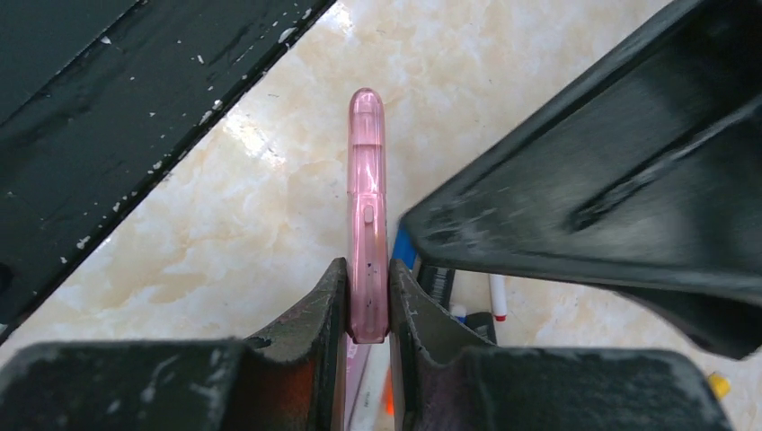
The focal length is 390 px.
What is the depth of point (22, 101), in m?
0.186
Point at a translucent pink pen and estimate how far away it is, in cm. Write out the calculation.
Location: (366, 179)
Edges: (367, 89), (367, 343)
Apparent size = 343 - 89 = 254 px
Physical size ≈ 8.2 cm
Distance from the camera = focal length · physical size / apparent size = 390 · 8.2 / 254 = 12.6 cm
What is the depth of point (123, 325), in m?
0.206
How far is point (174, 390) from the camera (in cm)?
3.2
